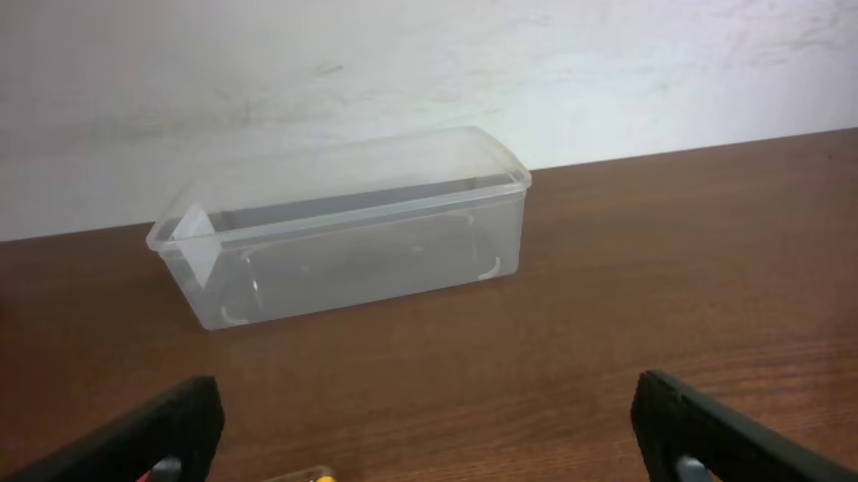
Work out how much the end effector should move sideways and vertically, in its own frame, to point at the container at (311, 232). Move 9.1 centimeters left and 6.9 centimeters down.
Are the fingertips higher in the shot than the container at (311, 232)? No.
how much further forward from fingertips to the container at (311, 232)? Still 23.5 centimeters.
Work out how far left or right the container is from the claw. Just about 9.1 centimeters left.
